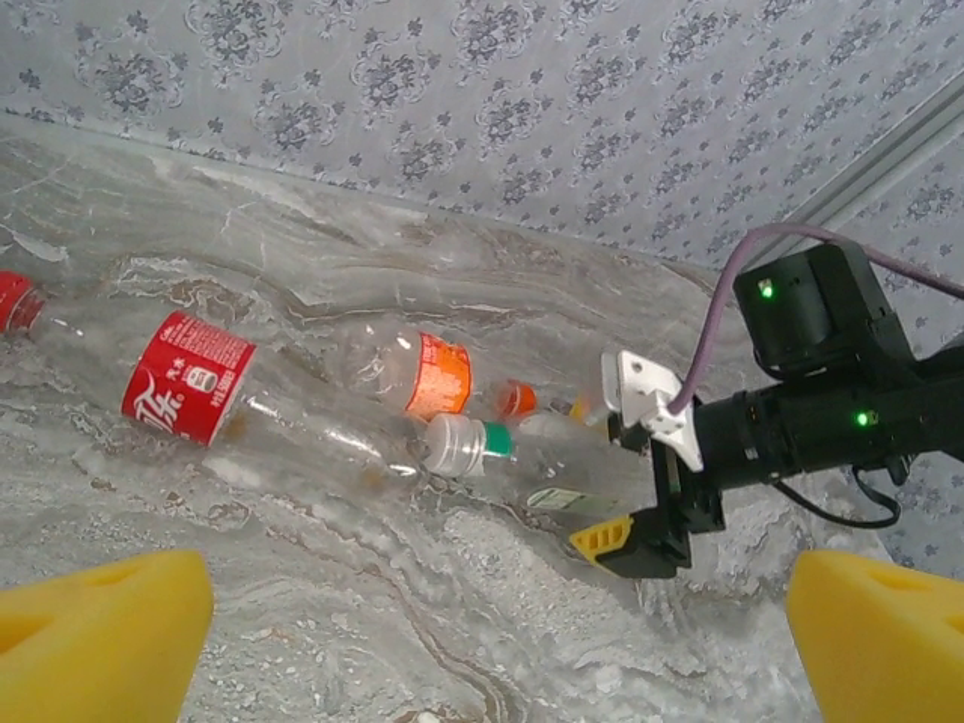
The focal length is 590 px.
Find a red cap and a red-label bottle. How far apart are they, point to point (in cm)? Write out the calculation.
Red cap: at (12, 298), depth ≈ 28.5 cm
Red-label bottle: at (189, 377), depth ≈ 29.4 cm
Difference across the image ≈ 9.1 cm
Depth difference = 29.4 − 28.5 = 0.9 cm
Total distance = √(difference across the image² + depth difference²) = √(9.1² + 0.9²) = 9.1 cm
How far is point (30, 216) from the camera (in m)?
0.36
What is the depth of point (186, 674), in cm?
8.8
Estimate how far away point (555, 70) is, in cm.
50.3
